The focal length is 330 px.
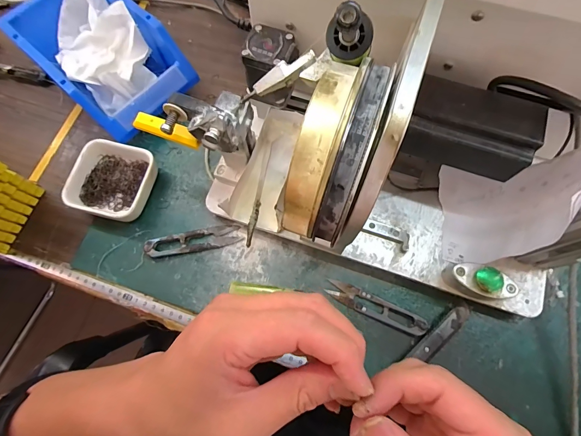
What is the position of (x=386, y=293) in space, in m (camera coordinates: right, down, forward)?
(0.100, 0.079, 0.342)

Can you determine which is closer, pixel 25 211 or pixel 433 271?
pixel 433 271

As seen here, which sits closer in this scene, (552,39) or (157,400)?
(157,400)

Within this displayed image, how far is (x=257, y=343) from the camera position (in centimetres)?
15.3

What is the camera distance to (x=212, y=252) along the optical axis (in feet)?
1.170

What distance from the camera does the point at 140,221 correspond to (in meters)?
0.368

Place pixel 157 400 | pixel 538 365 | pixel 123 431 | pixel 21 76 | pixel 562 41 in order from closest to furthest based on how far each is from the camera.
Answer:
pixel 157 400
pixel 123 431
pixel 562 41
pixel 538 365
pixel 21 76

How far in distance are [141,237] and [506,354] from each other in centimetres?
39.3

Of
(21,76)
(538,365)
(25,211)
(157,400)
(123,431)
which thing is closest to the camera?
(157,400)

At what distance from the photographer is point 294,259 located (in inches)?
13.89

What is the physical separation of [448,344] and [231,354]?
257 mm

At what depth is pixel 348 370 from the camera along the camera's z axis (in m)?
0.154

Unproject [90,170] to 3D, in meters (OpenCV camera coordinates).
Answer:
(-0.223, -0.053, 0.368)

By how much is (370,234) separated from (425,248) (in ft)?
0.187

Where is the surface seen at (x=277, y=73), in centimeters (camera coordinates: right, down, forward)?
(-0.8, -9.3, 21.3)

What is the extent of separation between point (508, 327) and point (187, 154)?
15.47 inches

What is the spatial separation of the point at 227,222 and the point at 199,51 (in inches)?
9.88

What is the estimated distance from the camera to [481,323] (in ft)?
1.085

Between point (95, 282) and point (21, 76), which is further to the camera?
point (21, 76)

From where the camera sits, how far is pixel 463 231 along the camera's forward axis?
13.07 inches

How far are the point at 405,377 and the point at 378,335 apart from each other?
0.171 metres

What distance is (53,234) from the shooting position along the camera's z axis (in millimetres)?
367

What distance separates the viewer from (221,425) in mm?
166
